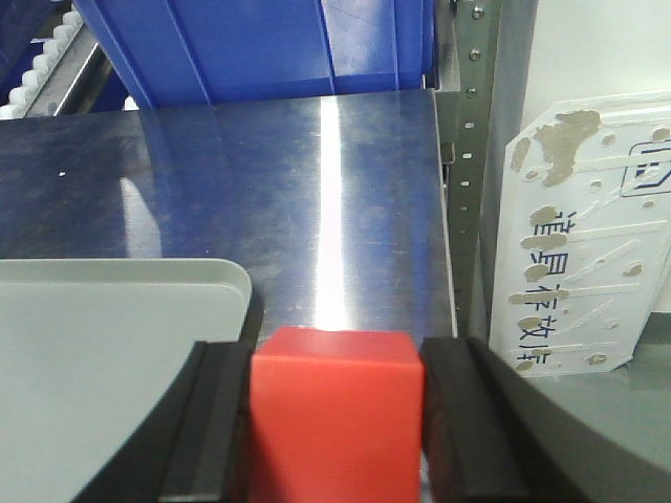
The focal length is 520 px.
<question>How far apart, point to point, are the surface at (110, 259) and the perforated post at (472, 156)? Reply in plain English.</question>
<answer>Measured point to point, the surface at (110, 259) and the perforated post at (472, 156) are 500 millimetres apart.</answer>
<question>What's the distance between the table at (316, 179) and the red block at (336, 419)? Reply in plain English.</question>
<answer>The red block at (336, 419) lies at a distance from the table at (316, 179) of about 340 millimetres.</answer>
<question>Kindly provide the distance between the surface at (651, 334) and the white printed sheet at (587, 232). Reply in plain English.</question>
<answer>The surface at (651, 334) and the white printed sheet at (587, 232) are 413 millimetres apart.</answer>
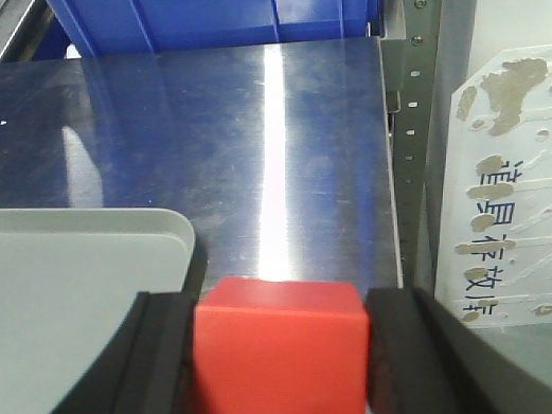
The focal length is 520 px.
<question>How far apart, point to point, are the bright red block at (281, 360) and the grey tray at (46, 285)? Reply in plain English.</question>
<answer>Measured point to point, the bright red block at (281, 360) and the grey tray at (46, 285) are 292 millimetres apart.</answer>
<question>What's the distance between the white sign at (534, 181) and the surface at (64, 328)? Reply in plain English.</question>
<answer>The surface at (64, 328) lies at a distance from the white sign at (534, 181) of about 774 millimetres.</answer>
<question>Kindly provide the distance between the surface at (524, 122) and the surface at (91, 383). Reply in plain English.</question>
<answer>The surface at (524, 122) and the surface at (91, 383) are 817 millimetres apart.</answer>
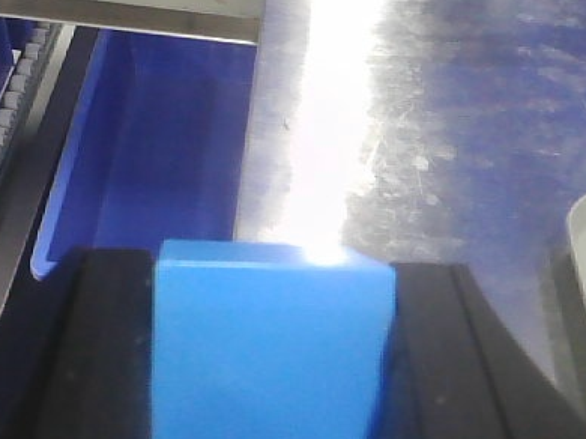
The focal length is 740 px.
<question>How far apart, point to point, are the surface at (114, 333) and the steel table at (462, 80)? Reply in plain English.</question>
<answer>Measured point to point, the surface at (114, 333) and the steel table at (462, 80) are 368 millimetres apart.</answer>
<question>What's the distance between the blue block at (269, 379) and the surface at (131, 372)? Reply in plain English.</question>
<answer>The surface at (131, 372) lies at a distance from the blue block at (269, 379) of about 21 millimetres.</answer>
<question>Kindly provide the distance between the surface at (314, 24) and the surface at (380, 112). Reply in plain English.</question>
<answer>The surface at (314, 24) and the surface at (380, 112) are 83 millimetres apart.</answer>
